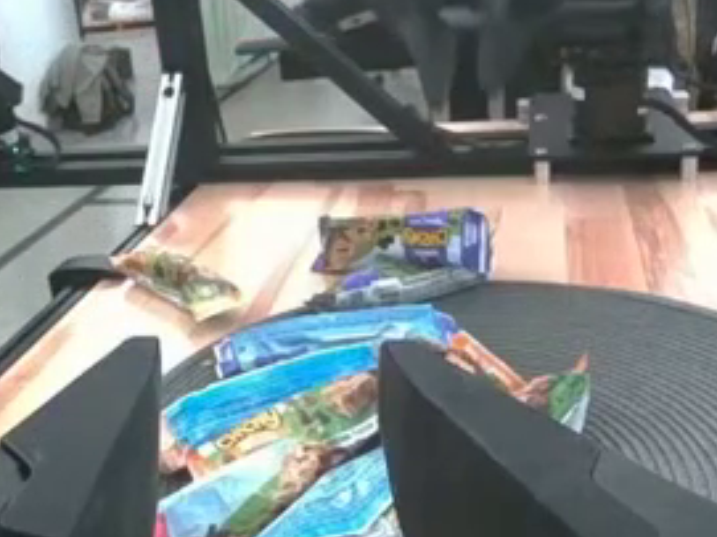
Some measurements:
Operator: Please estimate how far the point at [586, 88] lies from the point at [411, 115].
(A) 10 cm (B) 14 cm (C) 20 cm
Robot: B
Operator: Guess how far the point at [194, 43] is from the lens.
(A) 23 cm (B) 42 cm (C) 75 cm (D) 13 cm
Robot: C
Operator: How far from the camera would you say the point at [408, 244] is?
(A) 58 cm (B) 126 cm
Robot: A
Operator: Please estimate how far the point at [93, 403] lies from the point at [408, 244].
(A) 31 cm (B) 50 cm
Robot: B
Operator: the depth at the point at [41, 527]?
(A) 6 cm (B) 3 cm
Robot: A
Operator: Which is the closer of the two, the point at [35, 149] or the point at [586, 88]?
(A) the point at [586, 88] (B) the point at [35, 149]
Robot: A
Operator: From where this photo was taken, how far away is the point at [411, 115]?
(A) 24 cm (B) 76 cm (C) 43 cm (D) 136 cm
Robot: B
